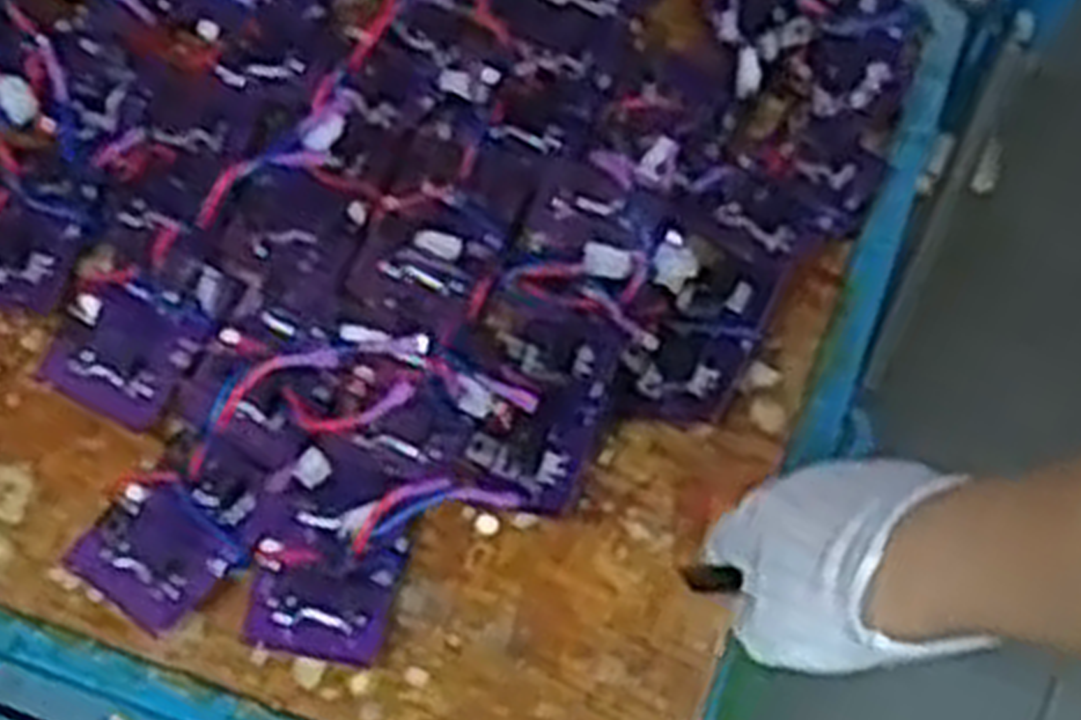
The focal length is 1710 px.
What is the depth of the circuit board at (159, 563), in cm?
82.0
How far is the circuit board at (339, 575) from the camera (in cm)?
82.1
